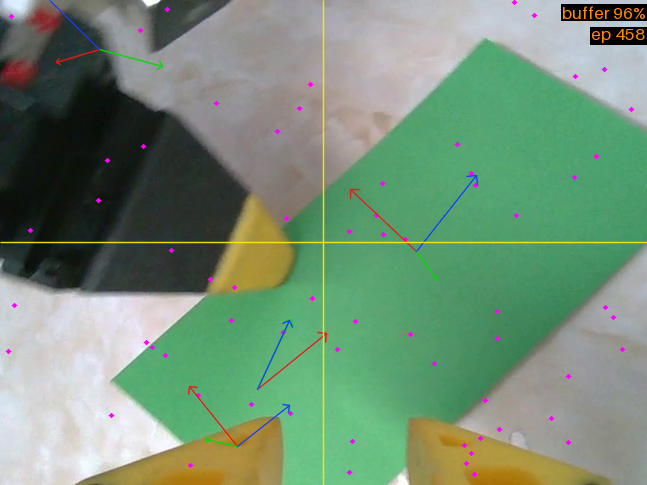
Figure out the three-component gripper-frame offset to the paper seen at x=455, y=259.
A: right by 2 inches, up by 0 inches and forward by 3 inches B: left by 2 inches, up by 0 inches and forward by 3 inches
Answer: A
